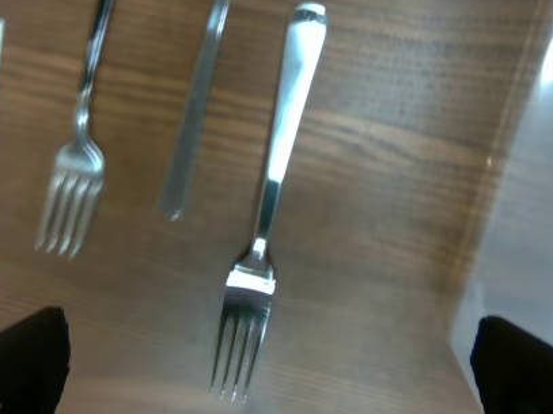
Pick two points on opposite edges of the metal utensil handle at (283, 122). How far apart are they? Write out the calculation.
True span ≈ 12.4 cm
Opposite edges: (251, 252), (313, 3)
Span in the image = √((313 − 251)² + (252 − 3)²) = 257 px
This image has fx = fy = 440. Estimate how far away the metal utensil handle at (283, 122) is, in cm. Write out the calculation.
Depth = focal length × true span / span in the image = 440 × 12.4 / 257 = 21.2 cm
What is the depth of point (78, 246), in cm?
22.8
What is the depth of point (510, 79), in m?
0.205
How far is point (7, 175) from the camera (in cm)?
22.3
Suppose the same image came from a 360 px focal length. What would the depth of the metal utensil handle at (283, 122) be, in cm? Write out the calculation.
Depth = focal length × true span / span in the image = 360 × 12.4 / 257 = 17.4 cm
